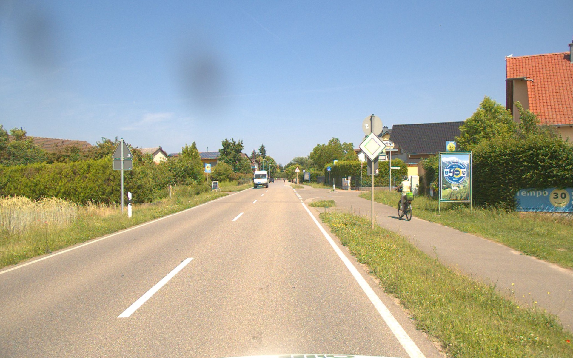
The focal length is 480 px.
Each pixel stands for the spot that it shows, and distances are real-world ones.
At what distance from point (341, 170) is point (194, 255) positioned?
174 ft

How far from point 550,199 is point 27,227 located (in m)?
20.0

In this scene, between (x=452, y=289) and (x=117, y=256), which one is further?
(x=117, y=256)

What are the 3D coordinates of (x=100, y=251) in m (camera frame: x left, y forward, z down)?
(4.21, 10.62, 1.58)

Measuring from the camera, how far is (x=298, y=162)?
235 ft

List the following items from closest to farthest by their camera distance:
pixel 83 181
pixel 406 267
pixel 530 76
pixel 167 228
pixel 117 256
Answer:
pixel 406 267
pixel 117 256
pixel 167 228
pixel 83 181
pixel 530 76

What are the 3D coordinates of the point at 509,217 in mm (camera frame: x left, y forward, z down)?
(-9119, 20114, 1669)

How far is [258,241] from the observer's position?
11662 mm

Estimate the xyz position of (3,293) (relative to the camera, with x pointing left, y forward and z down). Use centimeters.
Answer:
(405, 678, 157)

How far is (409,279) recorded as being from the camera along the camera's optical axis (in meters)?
6.88

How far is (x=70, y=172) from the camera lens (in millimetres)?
31225

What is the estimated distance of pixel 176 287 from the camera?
6759 mm

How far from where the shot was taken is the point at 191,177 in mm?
44125

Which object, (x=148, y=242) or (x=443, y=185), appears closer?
(x=148, y=242)

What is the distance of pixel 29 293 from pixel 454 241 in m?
11.3

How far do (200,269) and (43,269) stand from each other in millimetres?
2917

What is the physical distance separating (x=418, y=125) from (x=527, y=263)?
5716 centimetres

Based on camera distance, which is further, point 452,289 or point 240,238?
point 240,238

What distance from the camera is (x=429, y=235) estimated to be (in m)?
15.4

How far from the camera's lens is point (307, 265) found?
340 inches

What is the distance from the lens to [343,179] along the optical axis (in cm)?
6047

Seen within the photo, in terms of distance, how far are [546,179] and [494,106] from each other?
304 inches

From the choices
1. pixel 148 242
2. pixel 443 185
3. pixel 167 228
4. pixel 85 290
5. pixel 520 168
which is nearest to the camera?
pixel 85 290
